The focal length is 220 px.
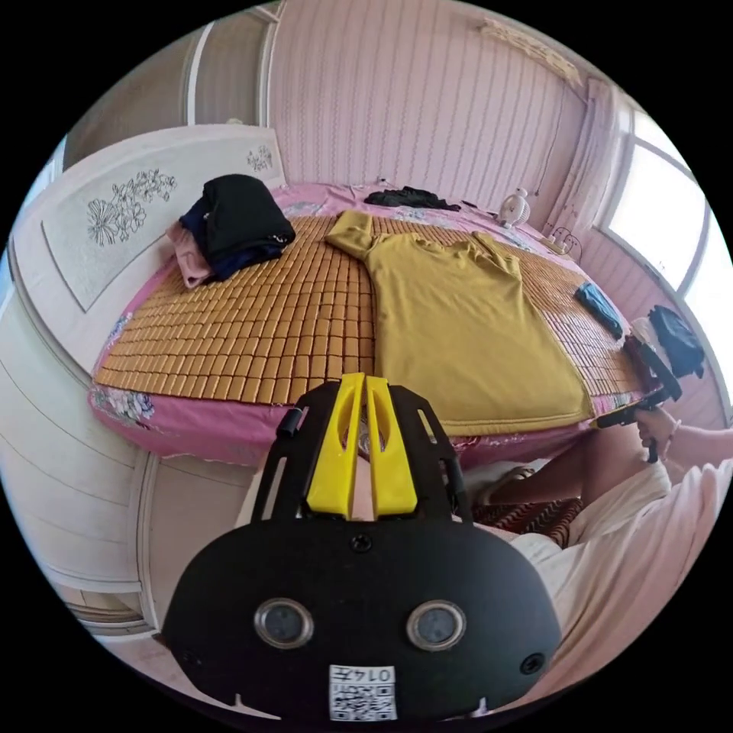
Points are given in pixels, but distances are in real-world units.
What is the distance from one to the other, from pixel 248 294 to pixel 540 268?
4.458 feet

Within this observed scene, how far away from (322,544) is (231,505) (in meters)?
1.060

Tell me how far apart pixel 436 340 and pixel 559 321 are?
0.580 m

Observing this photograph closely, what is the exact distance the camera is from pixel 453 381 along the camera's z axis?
37.5 centimetres

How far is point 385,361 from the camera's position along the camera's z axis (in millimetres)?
375

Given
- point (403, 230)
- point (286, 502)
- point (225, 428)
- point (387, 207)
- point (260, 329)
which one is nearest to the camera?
point (286, 502)

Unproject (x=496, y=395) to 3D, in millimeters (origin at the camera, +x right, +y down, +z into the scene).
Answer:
(242, 43, 370)

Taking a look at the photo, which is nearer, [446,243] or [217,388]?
[217,388]

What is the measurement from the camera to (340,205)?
108.5cm

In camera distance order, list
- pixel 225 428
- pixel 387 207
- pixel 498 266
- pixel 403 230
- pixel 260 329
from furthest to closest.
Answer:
pixel 387 207
pixel 403 230
pixel 498 266
pixel 260 329
pixel 225 428

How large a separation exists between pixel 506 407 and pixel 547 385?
0.155m

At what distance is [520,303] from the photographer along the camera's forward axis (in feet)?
1.861

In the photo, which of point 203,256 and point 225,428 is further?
point 203,256

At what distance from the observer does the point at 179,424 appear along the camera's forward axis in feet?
1.087

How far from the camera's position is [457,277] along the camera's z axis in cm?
60.8

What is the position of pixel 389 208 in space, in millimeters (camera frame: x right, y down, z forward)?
(114, -1000, 1087)

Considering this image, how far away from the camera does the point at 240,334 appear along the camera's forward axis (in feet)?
1.361

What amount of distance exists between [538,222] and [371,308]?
3058 millimetres

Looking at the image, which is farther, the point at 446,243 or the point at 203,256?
the point at 446,243

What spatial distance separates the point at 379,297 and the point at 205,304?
0.467 metres

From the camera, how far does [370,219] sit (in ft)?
2.625

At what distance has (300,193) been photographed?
1.322 meters

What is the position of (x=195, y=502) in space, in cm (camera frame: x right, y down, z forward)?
(-81.6, 60.2, 69.6)
